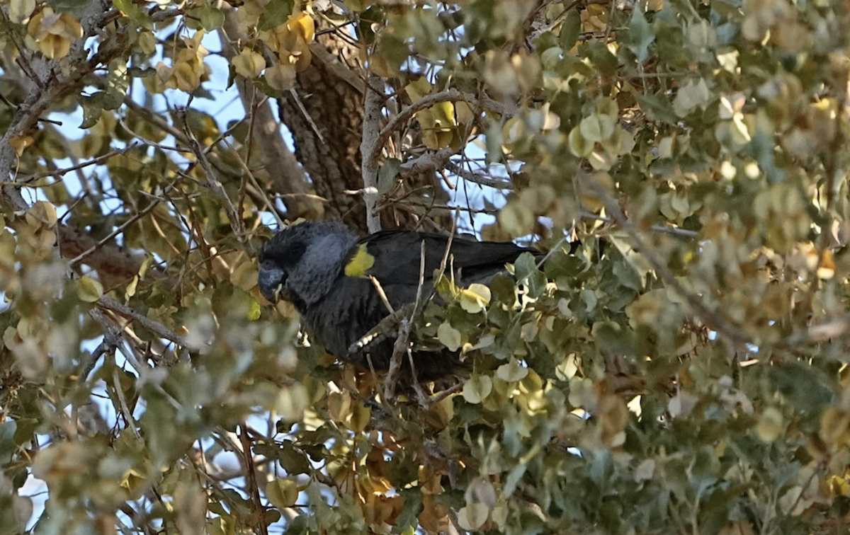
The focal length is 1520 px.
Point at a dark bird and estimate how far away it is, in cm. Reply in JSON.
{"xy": [351, 289], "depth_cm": 116.8}
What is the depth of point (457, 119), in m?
1.020
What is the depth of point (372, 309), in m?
1.144
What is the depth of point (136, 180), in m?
1.319
